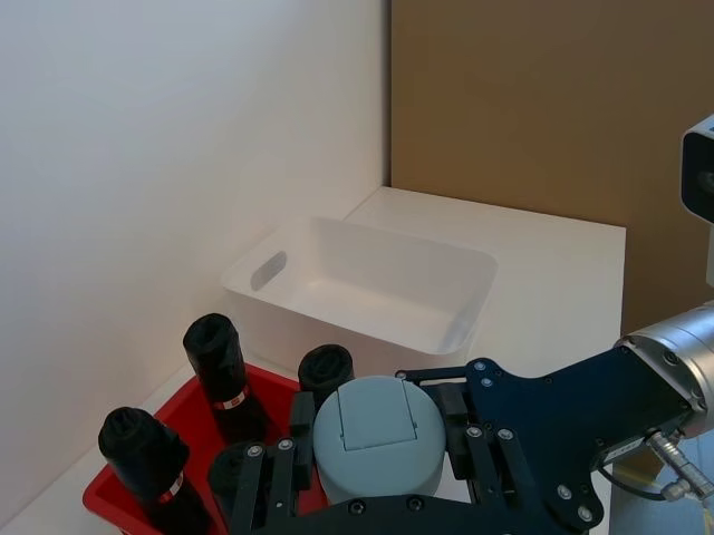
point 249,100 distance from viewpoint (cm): 56.4
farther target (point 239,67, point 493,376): point 239,67
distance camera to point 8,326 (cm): 36.8
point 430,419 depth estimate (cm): 17.0
